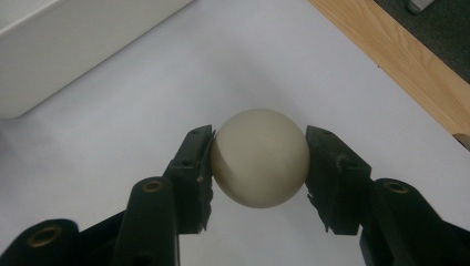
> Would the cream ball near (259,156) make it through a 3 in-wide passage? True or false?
true
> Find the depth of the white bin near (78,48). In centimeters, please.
22.9
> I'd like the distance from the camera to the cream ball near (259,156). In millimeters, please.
88
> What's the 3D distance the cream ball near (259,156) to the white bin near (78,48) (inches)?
9.1
